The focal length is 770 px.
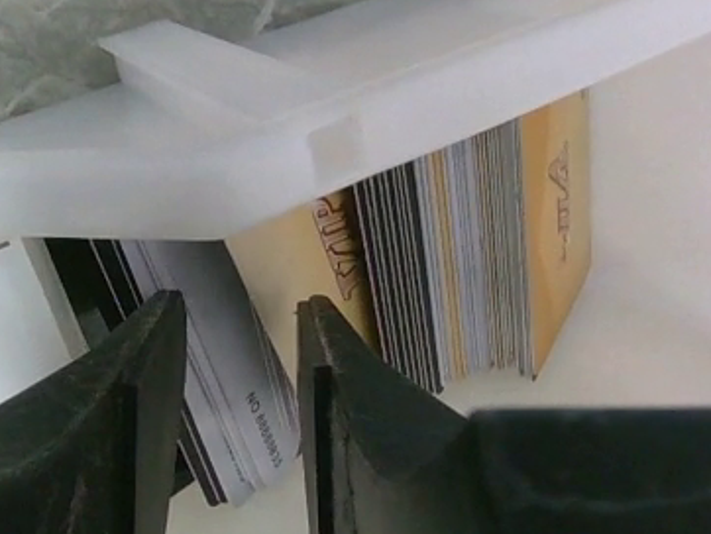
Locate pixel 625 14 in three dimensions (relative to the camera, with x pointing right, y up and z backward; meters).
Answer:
(0.039, 0.036, -0.113)

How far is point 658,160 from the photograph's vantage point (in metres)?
0.198

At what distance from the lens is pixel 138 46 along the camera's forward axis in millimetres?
135

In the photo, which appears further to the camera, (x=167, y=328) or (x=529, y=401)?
(x=529, y=401)

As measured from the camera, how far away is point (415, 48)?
0.131 m

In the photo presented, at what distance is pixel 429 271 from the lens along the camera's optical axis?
7.17 inches

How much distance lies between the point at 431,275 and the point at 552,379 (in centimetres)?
5.0

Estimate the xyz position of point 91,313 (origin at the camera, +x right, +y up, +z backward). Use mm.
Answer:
(-50, -9, -142)

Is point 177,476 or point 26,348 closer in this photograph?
point 26,348

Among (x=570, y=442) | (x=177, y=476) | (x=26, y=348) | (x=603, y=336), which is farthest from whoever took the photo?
(x=603, y=336)

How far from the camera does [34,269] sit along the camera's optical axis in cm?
11.1

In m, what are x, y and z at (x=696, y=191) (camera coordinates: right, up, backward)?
(0.081, 0.018, -0.193)

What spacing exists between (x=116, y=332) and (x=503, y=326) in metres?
0.114

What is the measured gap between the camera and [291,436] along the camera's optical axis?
0.604ft

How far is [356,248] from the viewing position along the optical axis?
0.557ft

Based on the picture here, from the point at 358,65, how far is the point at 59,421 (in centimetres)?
7.5

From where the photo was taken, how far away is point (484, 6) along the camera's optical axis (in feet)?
0.491

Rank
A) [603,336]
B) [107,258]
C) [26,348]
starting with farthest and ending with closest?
1. [603,336]
2. [107,258]
3. [26,348]

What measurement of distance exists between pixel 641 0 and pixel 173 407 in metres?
0.097

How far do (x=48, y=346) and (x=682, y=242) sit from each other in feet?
0.512

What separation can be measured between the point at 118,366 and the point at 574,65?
7.5 centimetres

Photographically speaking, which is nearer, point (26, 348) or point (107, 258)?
point (26, 348)

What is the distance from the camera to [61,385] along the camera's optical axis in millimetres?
95
